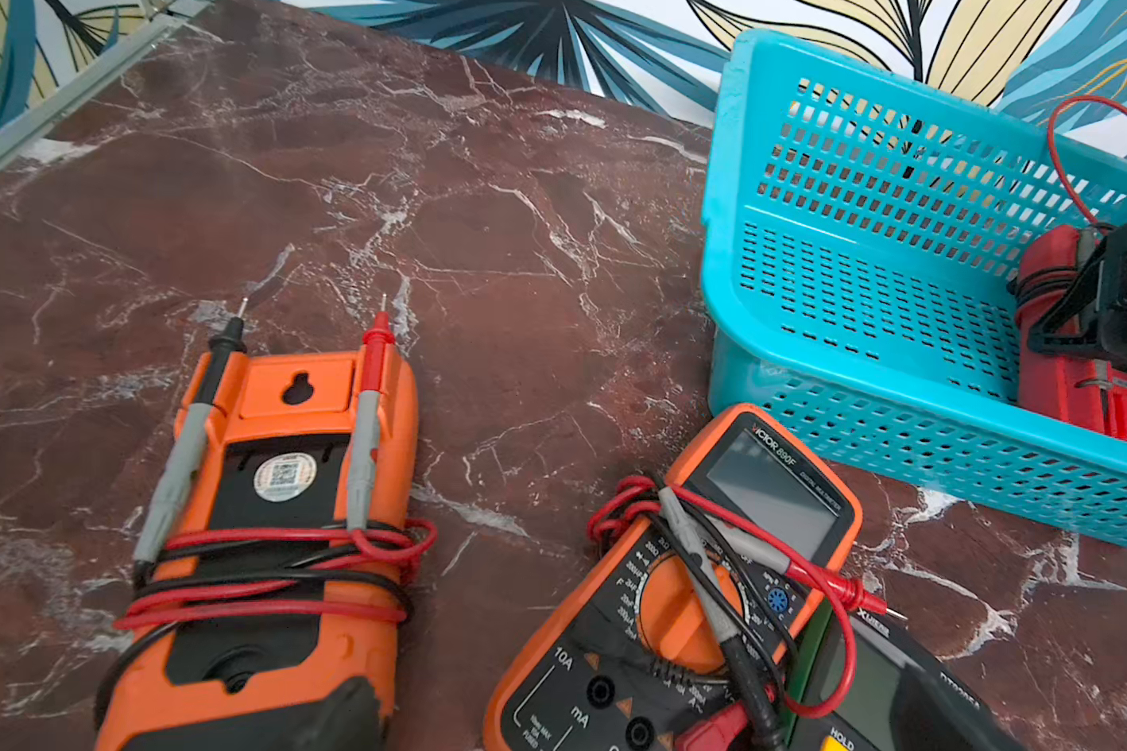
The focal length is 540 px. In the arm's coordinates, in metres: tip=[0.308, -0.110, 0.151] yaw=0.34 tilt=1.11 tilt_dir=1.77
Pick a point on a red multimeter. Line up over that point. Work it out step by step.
Red multimeter: pixel (1116, 405)
Going straight down, the gripper lands at: (550, 746)
Offset right in the picture ~ 0.275 m
Offset up in the picture ~ 0.144 m
Picture right, in the arm's axes = (cos(yaw), sin(yaw)) = (cos(0.34), sin(0.34)) = (0.943, 0.333)
Picture up, in the arm's axes = (-sin(yaw), cos(yaw)) = (-0.333, 0.943)
Move = offset right * picture right + offset up * picture up = 0.275 * (0.943, 0.333) + 0.144 * (-0.333, 0.943) = (0.211, 0.227) m
Goal = tip + move = (0.308, -0.110) + (0.211, 0.227) = (0.519, 0.117) m
Distance to move = sqrt(0.211**2 + 0.227**2) = 0.310 m
Lined up to begin with (within 0.02 m)? 0.310 >= 0.02, so no
